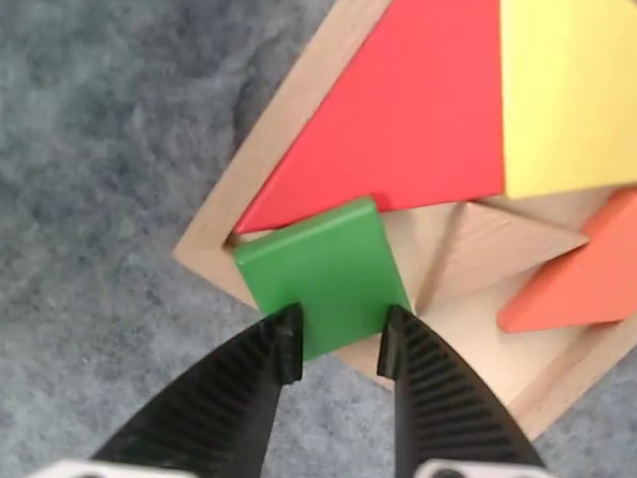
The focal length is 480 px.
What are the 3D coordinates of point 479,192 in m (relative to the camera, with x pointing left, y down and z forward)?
(-0.041, -0.012, 0.123)

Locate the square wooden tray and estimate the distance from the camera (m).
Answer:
(272,146), 0.120 m

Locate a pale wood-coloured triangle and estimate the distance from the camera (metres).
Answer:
(486, 248), 0.131 metres

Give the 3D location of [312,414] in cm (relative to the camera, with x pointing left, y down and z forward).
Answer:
(0.2, 5.6, 15.4)

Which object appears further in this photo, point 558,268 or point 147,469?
point 558,268

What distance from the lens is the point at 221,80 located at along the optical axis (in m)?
0.12

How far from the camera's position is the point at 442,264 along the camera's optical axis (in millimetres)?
134

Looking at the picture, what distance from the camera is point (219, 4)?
117 mm

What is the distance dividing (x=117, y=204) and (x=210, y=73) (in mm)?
44

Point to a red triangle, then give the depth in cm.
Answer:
[410,114], 11.7 cm

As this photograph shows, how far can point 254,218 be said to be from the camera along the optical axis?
0.13m

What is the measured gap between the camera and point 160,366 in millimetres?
149

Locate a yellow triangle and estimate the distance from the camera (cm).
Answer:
(582, 82), 11.4 cm

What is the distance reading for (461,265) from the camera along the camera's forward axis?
0.437ft

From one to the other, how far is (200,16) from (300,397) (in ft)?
0.36

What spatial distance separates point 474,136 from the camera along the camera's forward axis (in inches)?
4.66

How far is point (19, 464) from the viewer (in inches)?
6.43

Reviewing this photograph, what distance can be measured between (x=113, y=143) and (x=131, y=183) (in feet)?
0.04

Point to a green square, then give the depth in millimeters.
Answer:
(322,273), 121 millimeters

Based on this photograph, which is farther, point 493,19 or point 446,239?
point 446,239

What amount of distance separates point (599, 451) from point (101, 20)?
196mm

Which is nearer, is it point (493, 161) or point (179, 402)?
point (179, 402)
